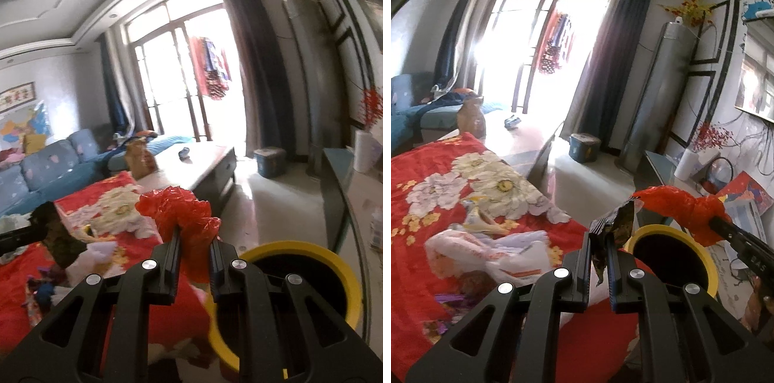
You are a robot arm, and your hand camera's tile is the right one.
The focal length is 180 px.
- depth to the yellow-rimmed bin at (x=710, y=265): 36.7 centimetres.
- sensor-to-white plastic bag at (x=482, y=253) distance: 17.3 centimetres.
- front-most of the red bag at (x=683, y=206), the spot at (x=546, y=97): The red bag at (x=683, y=206).
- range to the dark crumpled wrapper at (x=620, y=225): 11.3 centimetres.
